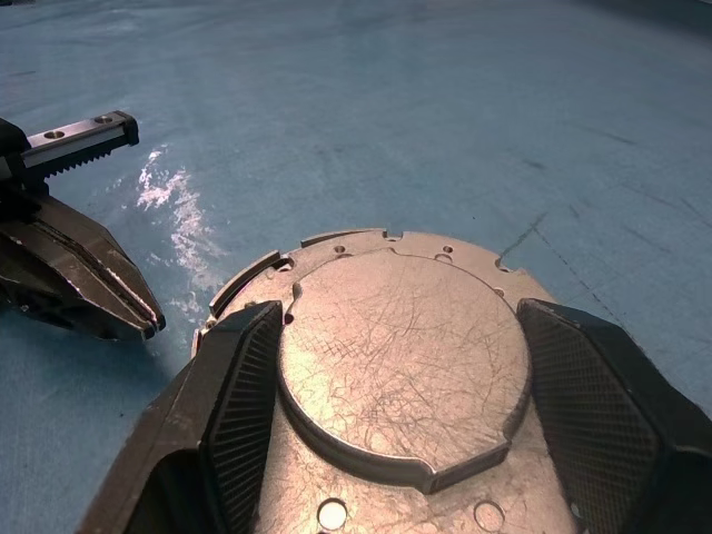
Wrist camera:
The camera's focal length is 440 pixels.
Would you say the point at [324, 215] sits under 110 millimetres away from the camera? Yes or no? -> no
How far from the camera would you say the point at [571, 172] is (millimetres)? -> 224 millimetres
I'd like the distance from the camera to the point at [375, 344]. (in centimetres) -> 9.7 centimetres
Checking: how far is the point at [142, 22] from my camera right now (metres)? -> 0.444 metres
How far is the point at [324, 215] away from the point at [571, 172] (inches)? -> 5.1 inches
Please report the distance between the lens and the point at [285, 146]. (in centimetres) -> 25.0 centimetres
